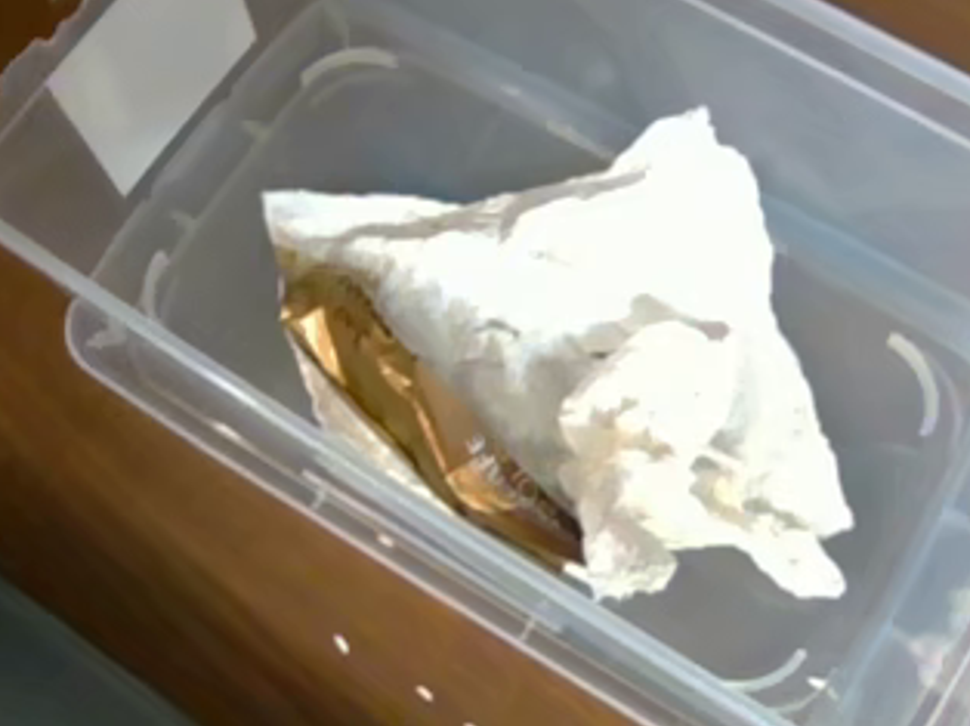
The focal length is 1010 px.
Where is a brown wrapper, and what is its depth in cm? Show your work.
Pixel: (335, 325)
Edge pixels: (390, 441), (447, 389)
Size in pixels = √((447 − 390)² + (441 − 389)²) = 77 px
Physical size ≈ 2.6 cm
Distance = focal length × physical size / size in pixels = 1010 × 2.6 / 77 = 34.1 cm
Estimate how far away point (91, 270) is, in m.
0.37
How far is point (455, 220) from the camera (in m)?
0.36
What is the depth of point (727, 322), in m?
0.36
